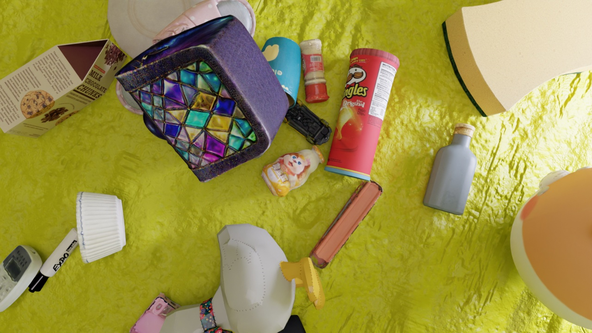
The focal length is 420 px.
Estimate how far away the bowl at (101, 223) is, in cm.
68.8
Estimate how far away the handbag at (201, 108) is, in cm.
64.8
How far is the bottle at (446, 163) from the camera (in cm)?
77.0
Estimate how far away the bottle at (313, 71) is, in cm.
75.2
